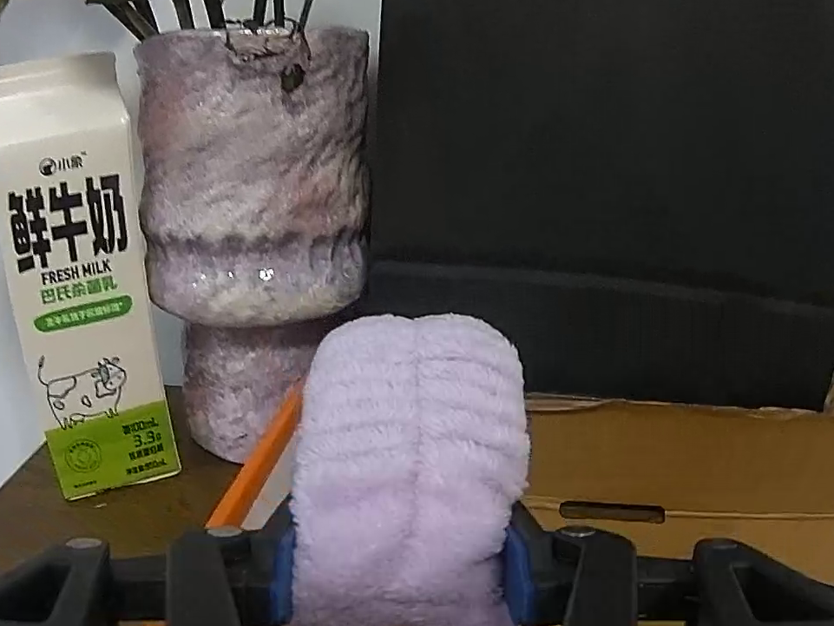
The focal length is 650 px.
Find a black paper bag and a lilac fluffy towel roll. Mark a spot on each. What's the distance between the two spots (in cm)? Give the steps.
Black paper bag: pixel (626, 147), depth ≈ 27.5 cm
Lilac fluffy towel roll: pixel (409, 476), depth ≈ 12.4 cm
Offset across the image ≈ 15.3 cm
Depth offset = 27.5 - 12.4 = 15.1 cm
Distance = √(offset across the image² + depth offset²) = √(15.3² + 15.1²) = 21.5 cm
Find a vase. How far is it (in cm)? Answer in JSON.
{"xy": [250, 123], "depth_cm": 27.7}
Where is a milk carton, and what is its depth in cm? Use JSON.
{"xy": [57, 115], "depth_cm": 26.3}
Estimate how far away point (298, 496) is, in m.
0.123
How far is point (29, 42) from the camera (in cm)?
39.0
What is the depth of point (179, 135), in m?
0.281
